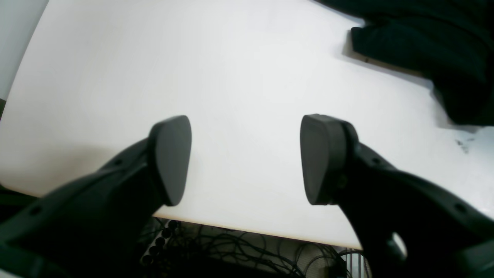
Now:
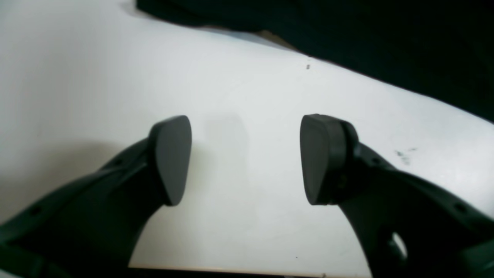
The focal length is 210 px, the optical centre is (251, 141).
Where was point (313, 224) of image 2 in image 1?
hidden
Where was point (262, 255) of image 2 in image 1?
[321, 226]
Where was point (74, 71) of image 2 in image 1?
[161, 60]
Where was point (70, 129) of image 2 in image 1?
[155, 107]
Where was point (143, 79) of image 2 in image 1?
[218, 68]
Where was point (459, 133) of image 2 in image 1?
out of view
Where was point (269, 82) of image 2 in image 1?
[331, 73]
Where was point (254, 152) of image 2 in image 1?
hidden
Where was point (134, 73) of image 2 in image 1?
[210, 62]
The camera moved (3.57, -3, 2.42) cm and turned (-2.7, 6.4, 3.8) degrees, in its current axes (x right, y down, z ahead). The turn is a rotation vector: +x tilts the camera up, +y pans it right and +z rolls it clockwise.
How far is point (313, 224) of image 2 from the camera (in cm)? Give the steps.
Same point in image 1: hidden, so can't triangulate
Depth by eye ≈ 17.1 cm
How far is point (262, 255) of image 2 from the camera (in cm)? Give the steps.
Same point in image 1: (321, 226)
Lens distortion: small
Corrected for the turn = (321, 226) rotated by (2.7, -6.4, -3.8) degrees = (300, 208)
Shift in y = 208 - 255 = -47 px
Pixels from centre = 208 - 141 = 67 px
Depth = (focal length * move down - pixels from centre * move ahead) / shift = (210 * (-3) - 67 * 2.42) / (-47) = (-630 - 162.14) / (-47) = -792.14 / (-47) = 16.9 cm
